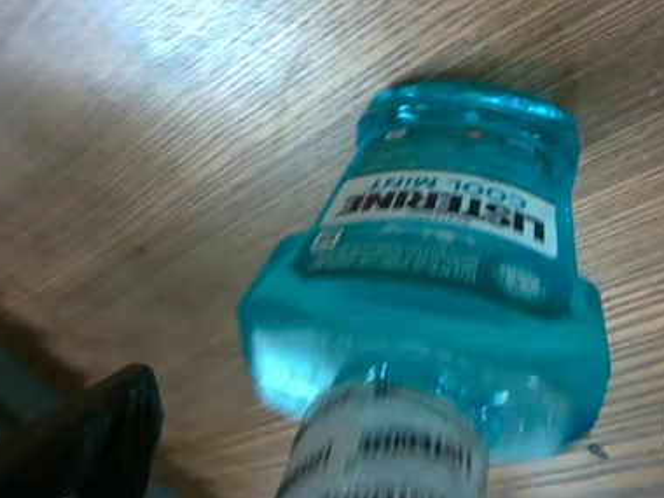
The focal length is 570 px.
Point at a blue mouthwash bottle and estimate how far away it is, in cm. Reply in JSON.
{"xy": [425, 327], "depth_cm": 9.9}
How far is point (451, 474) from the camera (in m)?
0.082
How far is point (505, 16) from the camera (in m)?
0.199
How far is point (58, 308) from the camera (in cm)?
32.2
